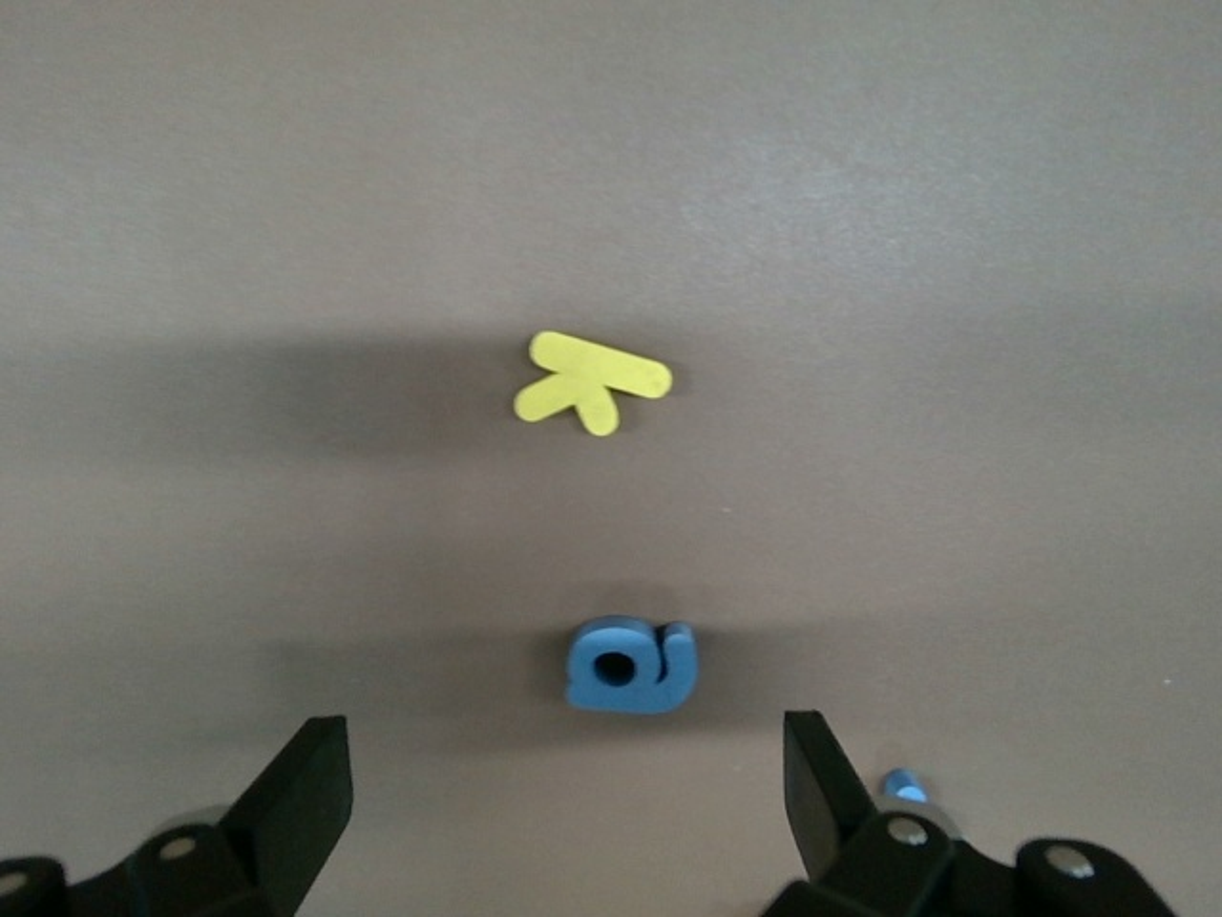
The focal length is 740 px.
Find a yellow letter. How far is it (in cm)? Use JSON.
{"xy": [590, 381], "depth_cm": 17.4}
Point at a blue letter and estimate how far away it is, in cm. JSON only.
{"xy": [632, 665], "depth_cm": 19.6}
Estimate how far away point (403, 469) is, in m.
0.19
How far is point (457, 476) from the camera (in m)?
0.19
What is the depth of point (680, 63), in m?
0.17
